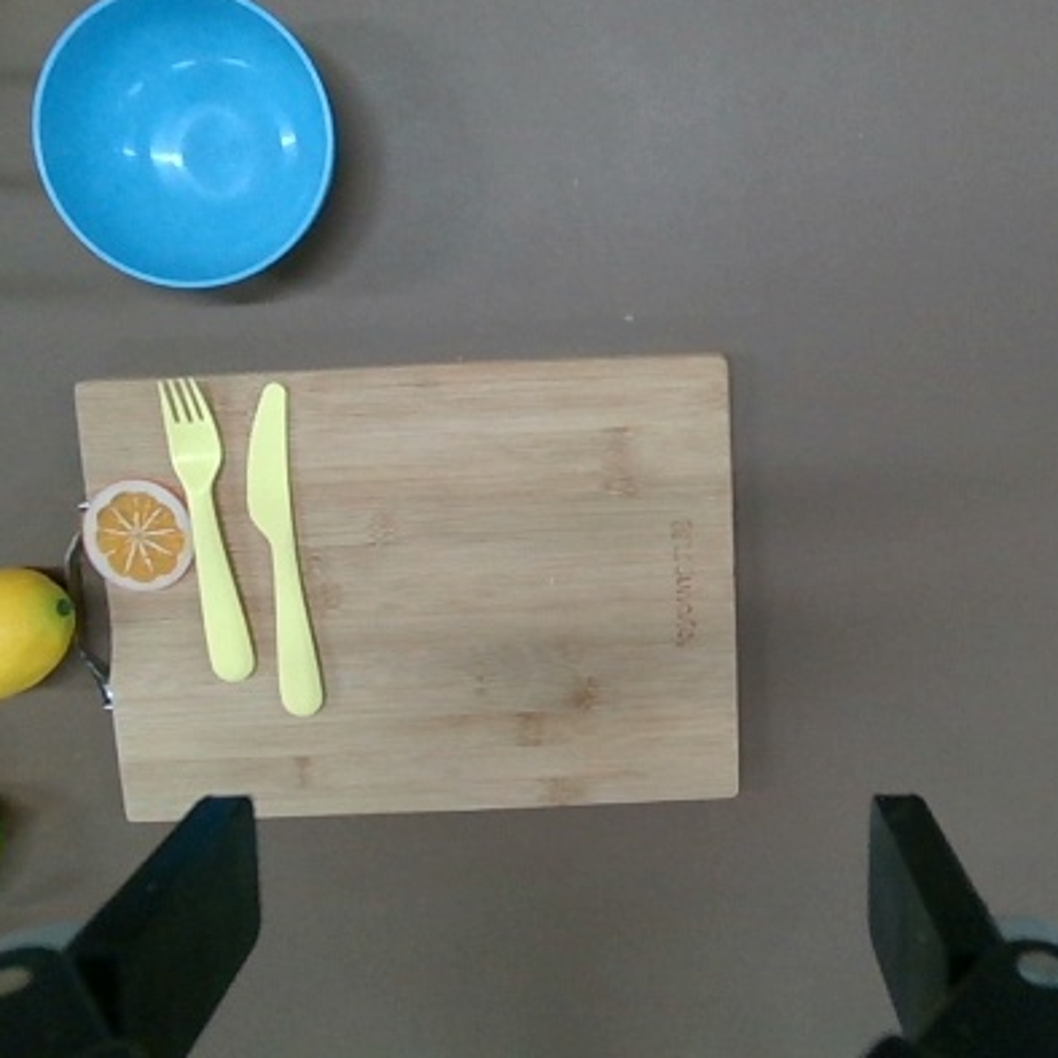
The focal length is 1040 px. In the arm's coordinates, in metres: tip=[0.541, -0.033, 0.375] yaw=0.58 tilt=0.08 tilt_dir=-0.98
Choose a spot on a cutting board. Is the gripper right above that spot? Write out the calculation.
Cutting board: at (519, 567)
Going straight down, the gripper lands at: (610, 423)
Error right in the image ≈ -0.048 m
Error up in the image ≈ -0.074 m
Image right, in the arm's axes = (cos(yaw), sin(yaw)) = (cos(0.58), sin(0.58)) = (0.836, 0.548)
Image up, in the arm's axes = (-sin(yaw), cos(yaw)) = (-0.548, 0.836)
Move = error right × image right + error up × image up = -0.048 × (0.836, 0.548) + (-0.074) × (-0.548, 0.836) = (0.000, -0.088) m
Target = tip + move = (0.541, -0.033) + (0.000, -0.088) = (0.541, -0.121) m
Distance to move = √(0.000² + (-0.088)²) = 0.088 m
Lined up (within 0.02 m)? 0.088 ≥ 0.02, so no
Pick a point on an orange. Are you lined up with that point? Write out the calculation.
Orange: at (135, 533)
Going straight down, the gripper lands at: (610, 423)
Error right in the image ≈ -0.243 m
Error up in the image ≈ -0.051 m
Image right, in the arm's axes = (cos(yaw), sin(yaw)) = (cos(0.58), sin(0.58)) = (0.836, 0.548)
Image up, in the arm's axes = (-sin(yaw), cos(yaw)) = (-0.548, 0.836)
Move = error right × image right + error up × image up = -0.243 × (0.836, 0.548) + (-0.051) × (-0.548, 0.836) = (-0.175, -0.176) m
Target = tip + move = (0.541, -0.033) + (-0.175, -0.176) = (0.366, -0.209) m
Distance to move = √((-0.175)² + (-0.176)²) = 0.248 m
Lined up (within 0.02 m)? 0.248 ≥ 0.02, so no
